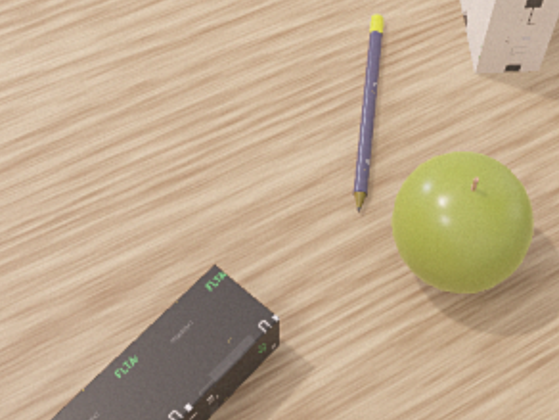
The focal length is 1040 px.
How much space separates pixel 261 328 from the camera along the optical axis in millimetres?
531

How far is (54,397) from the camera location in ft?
1.820

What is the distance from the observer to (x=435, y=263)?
0.538m

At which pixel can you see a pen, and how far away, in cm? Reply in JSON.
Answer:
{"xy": [368, 112], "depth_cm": 63.1}

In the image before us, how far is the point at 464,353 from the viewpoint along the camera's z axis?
565 millimetres

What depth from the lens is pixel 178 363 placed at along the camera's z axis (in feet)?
1.714

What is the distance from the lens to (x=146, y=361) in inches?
20.59

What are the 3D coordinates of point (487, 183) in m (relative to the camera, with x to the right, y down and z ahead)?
(0.108, -0.014, 0.535)

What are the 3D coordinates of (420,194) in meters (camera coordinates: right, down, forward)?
(0.073, -0.008, 0.541)

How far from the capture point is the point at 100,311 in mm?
577

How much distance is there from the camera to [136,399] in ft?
1.686
